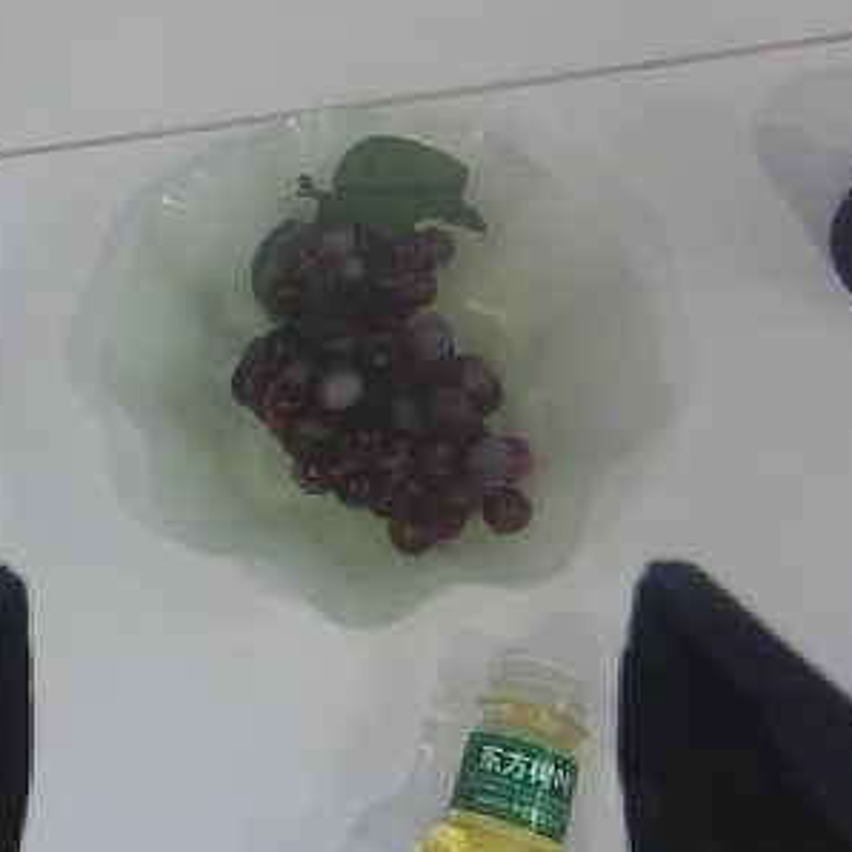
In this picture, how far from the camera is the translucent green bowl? 0.588 m.
